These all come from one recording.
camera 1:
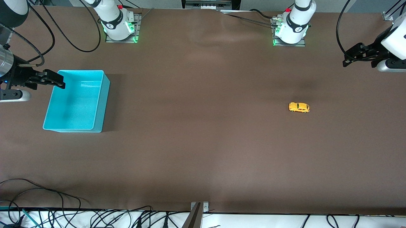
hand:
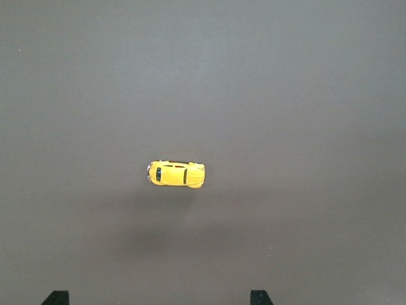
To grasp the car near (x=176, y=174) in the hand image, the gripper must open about 4.5cm.
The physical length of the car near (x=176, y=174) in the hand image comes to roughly 10.9cm.
